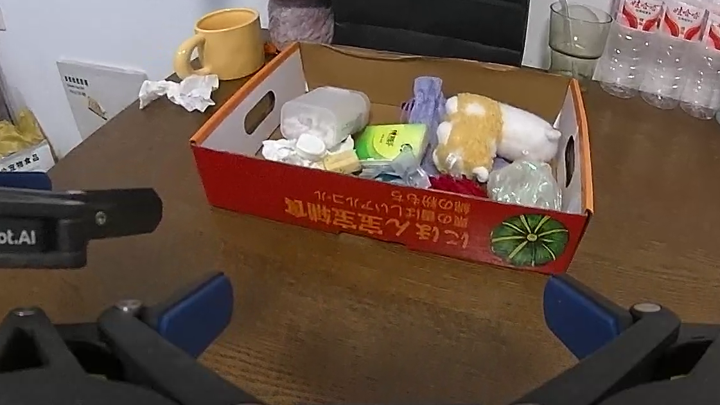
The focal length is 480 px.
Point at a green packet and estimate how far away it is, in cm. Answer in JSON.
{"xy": [379, 142], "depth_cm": 46.0}
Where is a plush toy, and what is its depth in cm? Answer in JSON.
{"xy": [479, 127], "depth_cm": 43.7}
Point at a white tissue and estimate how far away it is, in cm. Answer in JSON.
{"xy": [194, 90], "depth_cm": 58.3}
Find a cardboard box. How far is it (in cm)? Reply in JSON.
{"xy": [426, 220], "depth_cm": 36.2}
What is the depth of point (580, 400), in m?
0.059
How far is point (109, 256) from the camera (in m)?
0.375
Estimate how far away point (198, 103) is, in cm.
55.4
